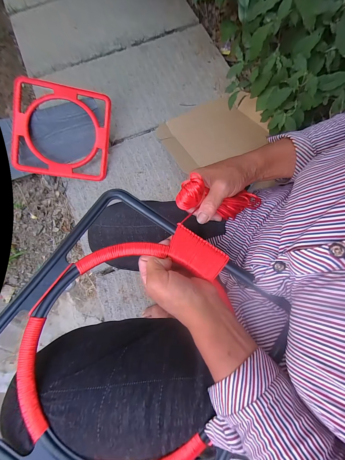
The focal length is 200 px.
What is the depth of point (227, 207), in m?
0.286
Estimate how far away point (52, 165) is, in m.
0.750
